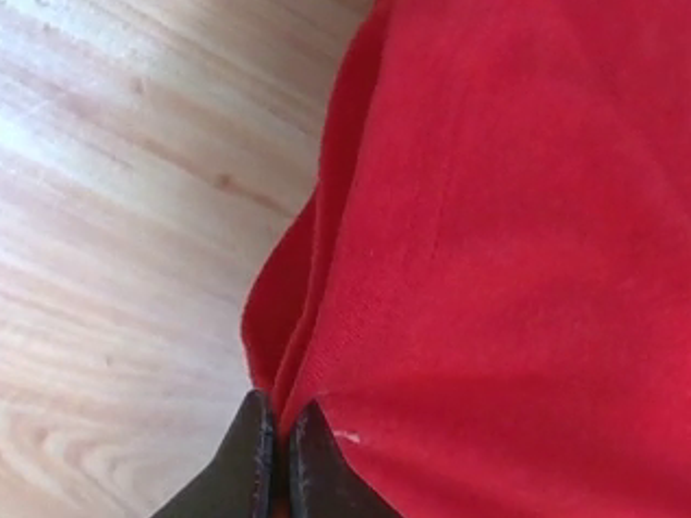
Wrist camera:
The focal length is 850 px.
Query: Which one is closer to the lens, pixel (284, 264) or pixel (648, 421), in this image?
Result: Pixel (284, 264)
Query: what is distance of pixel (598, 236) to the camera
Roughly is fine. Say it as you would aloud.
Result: Twenty-two centimetres
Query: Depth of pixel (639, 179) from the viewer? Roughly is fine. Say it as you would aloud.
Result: Twenty-two centimetres
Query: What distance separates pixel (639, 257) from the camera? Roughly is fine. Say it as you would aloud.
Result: Twenty-three centimetres
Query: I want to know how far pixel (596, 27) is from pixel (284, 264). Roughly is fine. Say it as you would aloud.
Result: Nine centimetres
